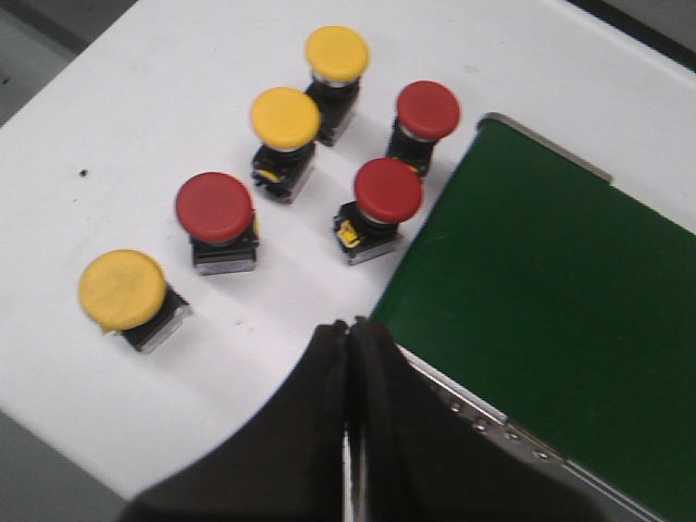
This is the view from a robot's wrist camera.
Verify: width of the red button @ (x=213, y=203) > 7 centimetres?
no
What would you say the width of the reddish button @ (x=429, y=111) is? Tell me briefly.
I'd estimate 4 centimetres.
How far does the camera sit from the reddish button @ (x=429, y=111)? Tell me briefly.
30 centimetres.
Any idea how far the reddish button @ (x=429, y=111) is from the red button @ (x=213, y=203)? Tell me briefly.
I get 13 centimetres.
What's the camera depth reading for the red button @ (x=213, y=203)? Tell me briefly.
I'd say 27 centimetres.
